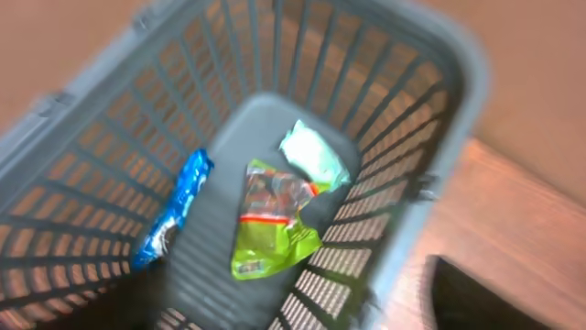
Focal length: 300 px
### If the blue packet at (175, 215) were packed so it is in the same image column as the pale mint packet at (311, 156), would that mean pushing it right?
yes

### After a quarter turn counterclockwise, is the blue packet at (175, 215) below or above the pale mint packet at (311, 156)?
below

